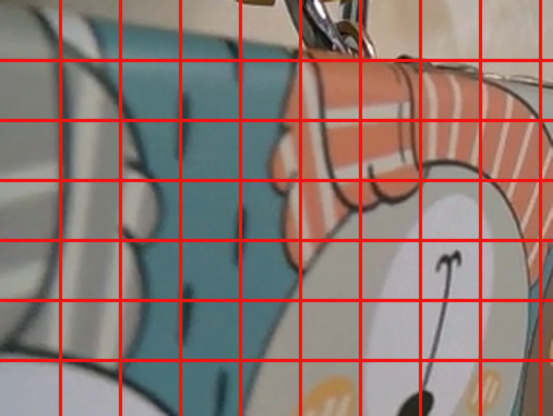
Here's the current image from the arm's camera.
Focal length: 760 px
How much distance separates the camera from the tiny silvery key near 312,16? 96 mm
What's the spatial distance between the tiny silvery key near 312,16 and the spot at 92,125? 62 mm
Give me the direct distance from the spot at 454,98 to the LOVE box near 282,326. 25 mm
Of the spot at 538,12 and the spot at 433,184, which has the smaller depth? the spot at 433,184
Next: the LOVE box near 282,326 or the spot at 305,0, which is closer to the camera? the LOVE box near 282,326
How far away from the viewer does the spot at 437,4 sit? 187 mm
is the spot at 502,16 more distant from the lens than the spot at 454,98 yes
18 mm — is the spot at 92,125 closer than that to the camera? no
